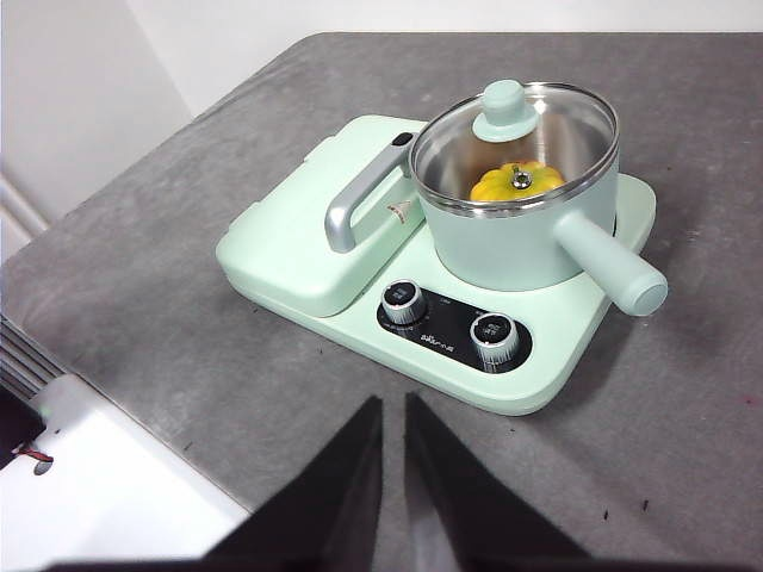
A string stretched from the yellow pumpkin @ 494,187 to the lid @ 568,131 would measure 7 centimetres.
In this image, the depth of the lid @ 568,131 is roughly 43 centimetres.
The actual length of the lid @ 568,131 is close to 15 centimetres.
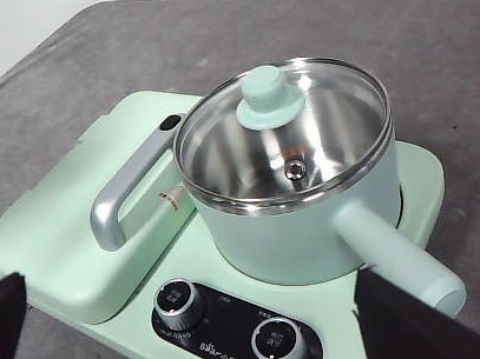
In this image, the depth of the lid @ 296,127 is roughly 38 centimetres.
